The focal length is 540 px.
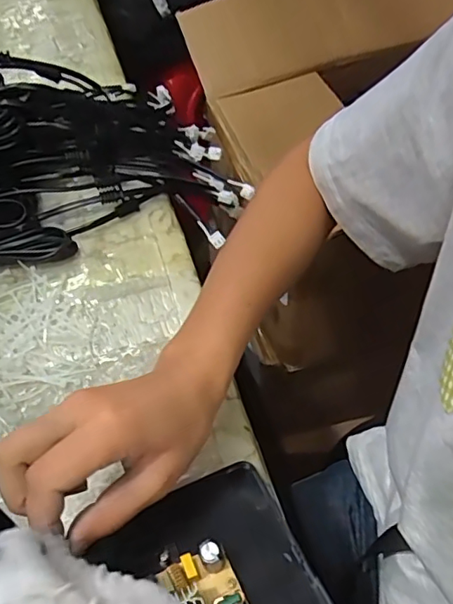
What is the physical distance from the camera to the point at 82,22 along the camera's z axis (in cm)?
81.8

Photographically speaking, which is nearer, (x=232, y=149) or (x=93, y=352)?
(x=93, y=352)

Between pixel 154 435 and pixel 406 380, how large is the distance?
0.213m

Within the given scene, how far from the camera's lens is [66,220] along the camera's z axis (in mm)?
531

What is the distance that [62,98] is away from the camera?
0.565 metres

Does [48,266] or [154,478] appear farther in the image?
[48,266]

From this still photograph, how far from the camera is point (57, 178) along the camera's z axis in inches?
21.71

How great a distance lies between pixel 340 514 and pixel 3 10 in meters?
0.855

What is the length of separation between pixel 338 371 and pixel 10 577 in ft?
2.218

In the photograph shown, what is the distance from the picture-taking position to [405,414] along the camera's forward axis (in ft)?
1.305

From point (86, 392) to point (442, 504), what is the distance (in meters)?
0.212

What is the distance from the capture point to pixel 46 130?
1.714 feet

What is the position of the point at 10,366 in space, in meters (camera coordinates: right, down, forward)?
(-0.168, 0.051, 0.411)

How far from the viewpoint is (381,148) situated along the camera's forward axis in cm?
36.1

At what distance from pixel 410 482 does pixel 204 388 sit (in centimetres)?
13.8

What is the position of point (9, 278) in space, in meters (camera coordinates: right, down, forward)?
(-0.195, -0.019, 0.479)

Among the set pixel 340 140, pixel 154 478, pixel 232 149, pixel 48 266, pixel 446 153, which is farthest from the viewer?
pixel 232 149

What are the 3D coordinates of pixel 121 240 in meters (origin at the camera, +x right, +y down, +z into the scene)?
(-0.099, -0.055, 0.511)

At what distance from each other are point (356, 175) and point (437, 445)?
18.6 centimetres

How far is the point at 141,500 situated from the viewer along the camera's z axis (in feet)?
0.881

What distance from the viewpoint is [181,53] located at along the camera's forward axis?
1328 millimetres

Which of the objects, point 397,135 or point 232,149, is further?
point 232,149

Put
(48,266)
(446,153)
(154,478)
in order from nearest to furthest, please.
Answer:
(154,478), (446,153), (48,266)
